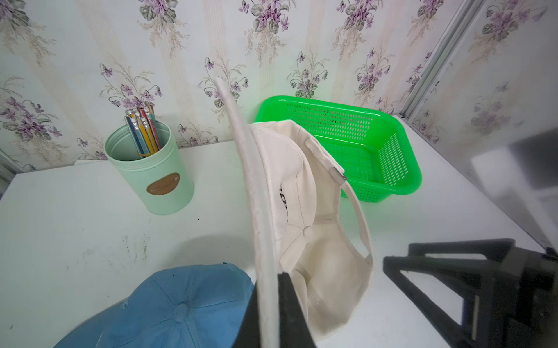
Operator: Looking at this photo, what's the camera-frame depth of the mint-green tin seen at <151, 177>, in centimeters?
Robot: Its depth is about 33.6 centimeters.
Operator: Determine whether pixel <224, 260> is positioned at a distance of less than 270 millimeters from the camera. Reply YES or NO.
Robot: NO.
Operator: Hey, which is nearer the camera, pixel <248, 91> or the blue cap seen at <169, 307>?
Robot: The blue cap seen at <169, 307> sits closer.
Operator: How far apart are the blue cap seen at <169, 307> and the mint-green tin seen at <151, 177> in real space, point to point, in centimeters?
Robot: It's about 19.9 centimeters.
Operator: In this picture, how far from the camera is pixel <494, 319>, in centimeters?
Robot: 11.5 centimeters.
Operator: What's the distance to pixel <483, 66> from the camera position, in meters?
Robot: It's roughly 0.543 meters from the lens.
